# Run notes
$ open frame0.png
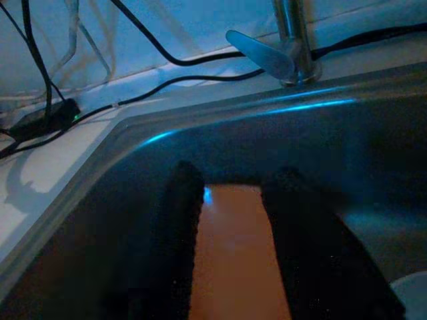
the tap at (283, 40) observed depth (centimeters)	27.2
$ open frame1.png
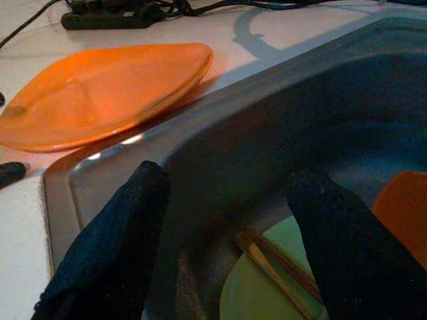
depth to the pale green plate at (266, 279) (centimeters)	30.3
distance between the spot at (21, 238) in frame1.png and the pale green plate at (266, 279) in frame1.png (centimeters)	24.2
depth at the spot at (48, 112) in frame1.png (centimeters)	29.4
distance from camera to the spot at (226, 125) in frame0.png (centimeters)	30.8
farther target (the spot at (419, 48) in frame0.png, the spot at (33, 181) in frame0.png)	spot at (33, 181) in frame0.png
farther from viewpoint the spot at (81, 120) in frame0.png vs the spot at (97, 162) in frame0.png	spot at (81, 120) in frame0.png
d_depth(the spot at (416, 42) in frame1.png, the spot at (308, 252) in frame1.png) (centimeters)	22.5
